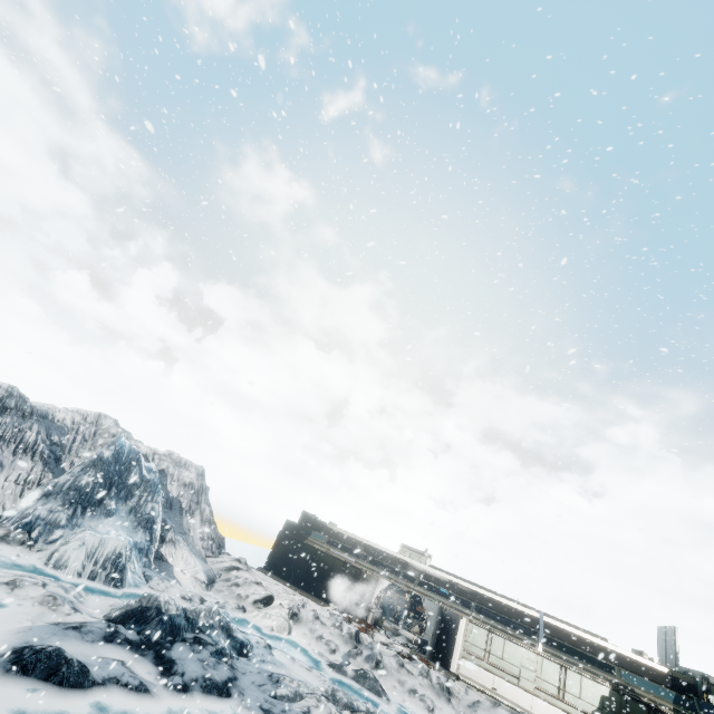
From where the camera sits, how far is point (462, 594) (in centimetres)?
2334

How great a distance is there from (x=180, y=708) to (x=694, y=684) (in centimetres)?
2534

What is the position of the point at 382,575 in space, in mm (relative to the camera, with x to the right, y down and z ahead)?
(1682, 14615, 23922)

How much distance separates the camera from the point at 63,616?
1038cm

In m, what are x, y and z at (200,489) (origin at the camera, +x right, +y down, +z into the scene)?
(-11.46, 9.67, 26.11)

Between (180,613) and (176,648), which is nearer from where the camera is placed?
(176,648)

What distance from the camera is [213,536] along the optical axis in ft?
81.6

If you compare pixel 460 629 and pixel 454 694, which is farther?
pixel 460 629

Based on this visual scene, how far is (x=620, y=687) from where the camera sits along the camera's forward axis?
1756 centimetres

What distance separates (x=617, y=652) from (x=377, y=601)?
13615 millimetres

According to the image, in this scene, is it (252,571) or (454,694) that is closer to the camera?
(454,694)

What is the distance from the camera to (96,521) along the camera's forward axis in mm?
17359

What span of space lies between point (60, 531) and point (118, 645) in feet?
26.8

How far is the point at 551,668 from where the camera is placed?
18.5m

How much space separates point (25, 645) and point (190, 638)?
452 cm

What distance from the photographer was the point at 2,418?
17875mm

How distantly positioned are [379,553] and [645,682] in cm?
1554

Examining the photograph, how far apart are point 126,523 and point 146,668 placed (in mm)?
10723

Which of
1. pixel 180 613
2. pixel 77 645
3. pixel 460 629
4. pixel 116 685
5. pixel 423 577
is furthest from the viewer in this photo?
pixel 423 577

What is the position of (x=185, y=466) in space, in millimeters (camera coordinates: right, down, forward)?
(-12644, 8114, 26359)

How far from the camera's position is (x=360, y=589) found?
23703 mm

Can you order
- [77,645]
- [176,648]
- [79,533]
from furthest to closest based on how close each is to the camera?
1. [79,533]
2. [176,648]
3. [77,645]

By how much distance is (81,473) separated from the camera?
1862cm
